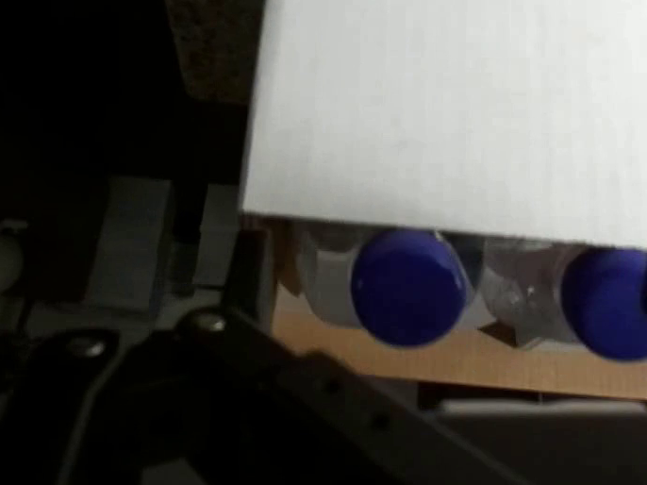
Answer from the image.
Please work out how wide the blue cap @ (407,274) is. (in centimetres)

3

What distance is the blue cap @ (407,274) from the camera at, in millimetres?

183

